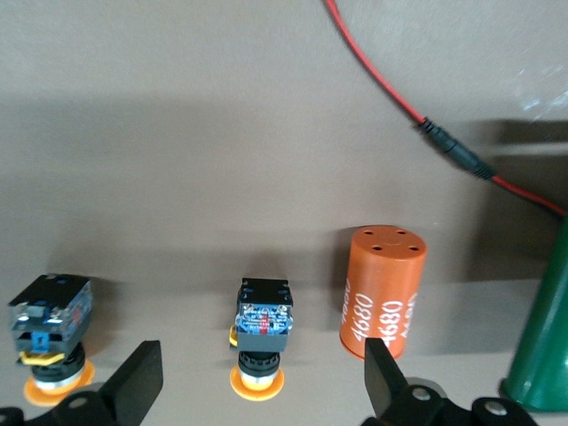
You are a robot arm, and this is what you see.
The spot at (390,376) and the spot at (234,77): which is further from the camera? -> The spot at (234,77)
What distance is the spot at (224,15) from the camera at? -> 0.175 m
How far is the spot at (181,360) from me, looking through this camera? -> 0.263 m
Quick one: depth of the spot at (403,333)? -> 0.219 m
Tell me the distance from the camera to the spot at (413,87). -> 0.196 m
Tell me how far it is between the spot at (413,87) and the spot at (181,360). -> 0.249 m
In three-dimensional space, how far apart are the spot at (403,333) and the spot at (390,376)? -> 0.111 m
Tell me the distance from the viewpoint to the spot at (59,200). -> 0.206 m
